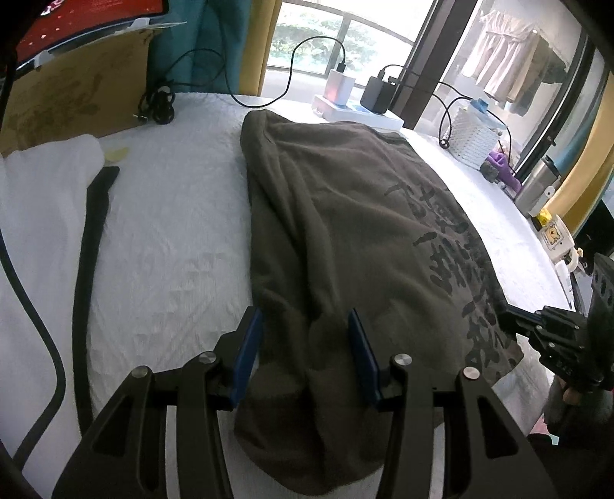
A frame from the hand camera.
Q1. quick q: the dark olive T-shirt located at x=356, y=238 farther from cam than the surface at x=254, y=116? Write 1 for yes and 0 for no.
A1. 0

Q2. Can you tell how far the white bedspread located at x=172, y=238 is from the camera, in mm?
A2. It's about 144 mm away.

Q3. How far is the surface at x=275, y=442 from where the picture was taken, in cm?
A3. I'd estimate 8.5 cm.

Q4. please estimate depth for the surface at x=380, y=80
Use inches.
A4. It's about 12.6 in away.

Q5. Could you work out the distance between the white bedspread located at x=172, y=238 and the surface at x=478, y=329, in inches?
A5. Somewhere around 9.4 in.

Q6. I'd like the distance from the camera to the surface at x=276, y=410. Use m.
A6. It's 0.094 m away.

